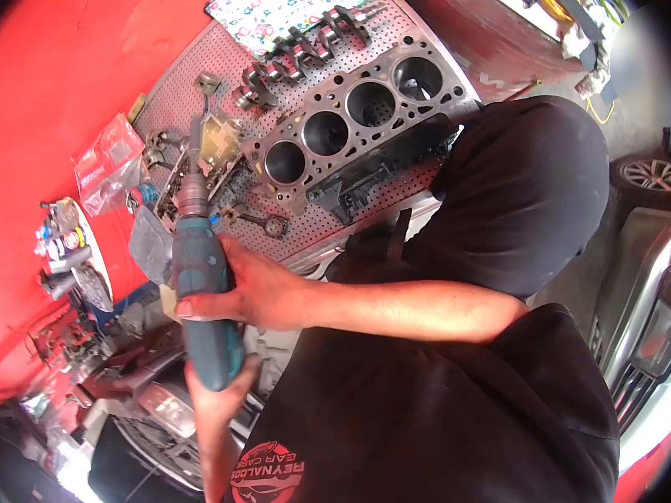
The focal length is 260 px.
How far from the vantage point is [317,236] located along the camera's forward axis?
0.708 meters

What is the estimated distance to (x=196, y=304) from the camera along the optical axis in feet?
0.598

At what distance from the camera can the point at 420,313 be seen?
0.226 metres

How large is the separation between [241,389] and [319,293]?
157mm

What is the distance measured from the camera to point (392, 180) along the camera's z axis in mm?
613

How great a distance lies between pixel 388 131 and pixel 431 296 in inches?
9.32

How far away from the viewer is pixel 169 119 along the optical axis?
2.130ft

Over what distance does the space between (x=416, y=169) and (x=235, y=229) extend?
56.0cm

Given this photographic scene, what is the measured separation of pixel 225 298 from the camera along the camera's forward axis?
193 millimetres

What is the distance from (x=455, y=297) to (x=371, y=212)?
44.2cm

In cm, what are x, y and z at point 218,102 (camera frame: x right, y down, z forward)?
(-33.8, -44.4, 61.3)

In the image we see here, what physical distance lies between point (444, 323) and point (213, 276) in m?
0.217

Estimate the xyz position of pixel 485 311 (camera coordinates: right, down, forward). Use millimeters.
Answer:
(148, 58, 219)

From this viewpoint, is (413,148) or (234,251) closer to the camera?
(234,251)

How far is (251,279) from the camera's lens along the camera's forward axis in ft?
0.706

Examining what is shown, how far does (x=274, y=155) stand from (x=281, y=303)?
320 millimetres

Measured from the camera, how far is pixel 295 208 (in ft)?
1.381

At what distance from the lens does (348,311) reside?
22.4 centimetres

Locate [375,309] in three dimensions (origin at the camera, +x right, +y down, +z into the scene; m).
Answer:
(0.036, 0.052, 0.226)
